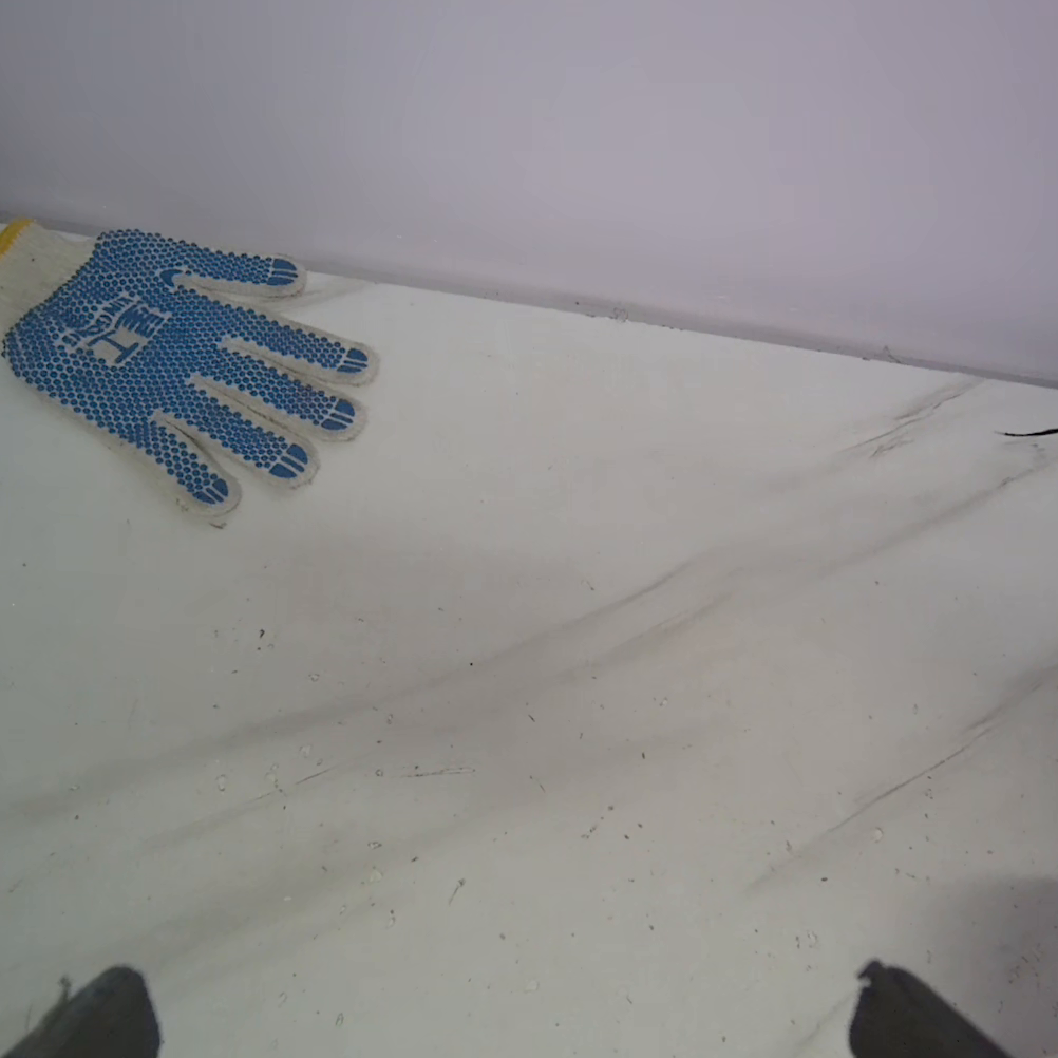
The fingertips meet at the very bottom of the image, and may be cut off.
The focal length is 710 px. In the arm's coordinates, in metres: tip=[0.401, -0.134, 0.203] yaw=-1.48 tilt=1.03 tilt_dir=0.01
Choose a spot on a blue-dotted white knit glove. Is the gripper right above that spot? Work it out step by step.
Blue-dotted white knit glove: at (184, 371)
Where the gripper would land: (445, 1053)
Offset right in the picture ≈ -0.150 m
Offset up in the picture ≈ 0.282 m
Picture right, in the arm's axes = (cos(yaw), sin(yaw)) = (cos(-1.48), sin(-1.48)) = (0.091, -0.996)
Picture up, in the arm's axes = (-sin(yaw), cos(yaw)) = (0.996, 0.091)
Move = offset right × picture right + offset up × picture up = -0.150 × (0.091, -0.996) + 0.282 × (0.996, 0.091) = (0.267, 0.175) m
Target = tip + move = (0.401, -0.134) + (0.267, 0.175) = (0.668, 0.041) m
Length of the move = √(0.267² + 0.175²) = 0.319 m
Lined up (within 0.02 m)? 0.319 ≥ 0.02, so no
